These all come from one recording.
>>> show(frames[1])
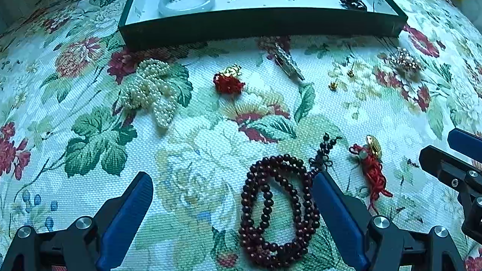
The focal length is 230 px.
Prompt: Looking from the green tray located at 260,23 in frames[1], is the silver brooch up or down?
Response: down

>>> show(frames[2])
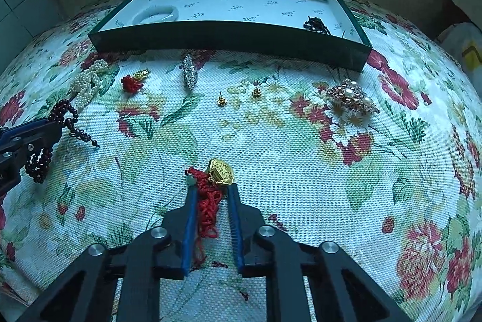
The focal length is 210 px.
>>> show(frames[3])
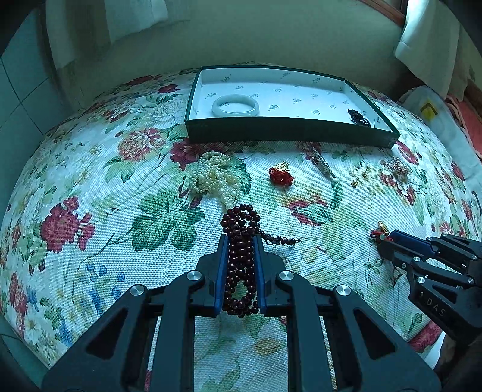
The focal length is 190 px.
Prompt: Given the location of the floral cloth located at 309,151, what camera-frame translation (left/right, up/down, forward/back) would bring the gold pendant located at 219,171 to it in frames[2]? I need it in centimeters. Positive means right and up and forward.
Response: (+7, +1, +1)

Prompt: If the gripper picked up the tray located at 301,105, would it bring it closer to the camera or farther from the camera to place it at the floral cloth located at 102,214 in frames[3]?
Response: closer

